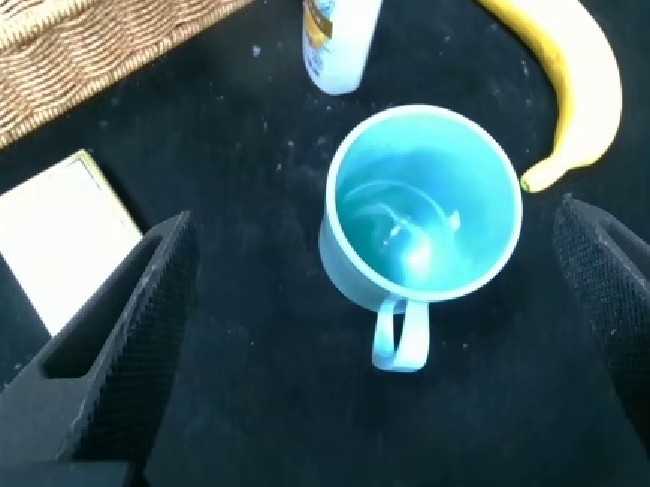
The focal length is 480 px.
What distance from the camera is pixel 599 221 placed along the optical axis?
0.336 feet

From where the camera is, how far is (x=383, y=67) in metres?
0.302

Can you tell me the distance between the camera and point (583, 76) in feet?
0.918

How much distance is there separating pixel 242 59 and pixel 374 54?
83 millimetres

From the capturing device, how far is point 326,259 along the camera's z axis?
0.817 ft

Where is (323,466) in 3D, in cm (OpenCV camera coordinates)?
(-0.1, 11.2, 24.3)

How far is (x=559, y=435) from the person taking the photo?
9.93 inches

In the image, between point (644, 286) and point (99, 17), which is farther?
point (99, 17)

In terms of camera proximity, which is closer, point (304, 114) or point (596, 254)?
point (596, 254)

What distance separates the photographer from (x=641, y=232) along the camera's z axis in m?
0.289

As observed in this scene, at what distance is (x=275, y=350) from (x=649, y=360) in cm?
19.6

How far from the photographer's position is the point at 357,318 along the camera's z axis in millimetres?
264

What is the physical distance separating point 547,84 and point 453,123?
161 mm

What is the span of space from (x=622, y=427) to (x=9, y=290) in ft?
1.096

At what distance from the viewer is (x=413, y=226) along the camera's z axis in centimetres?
26.5

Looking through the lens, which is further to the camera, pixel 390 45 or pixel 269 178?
pixel 390 45

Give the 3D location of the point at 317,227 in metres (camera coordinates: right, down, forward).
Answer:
(-0.004, -0.009, 0.276)
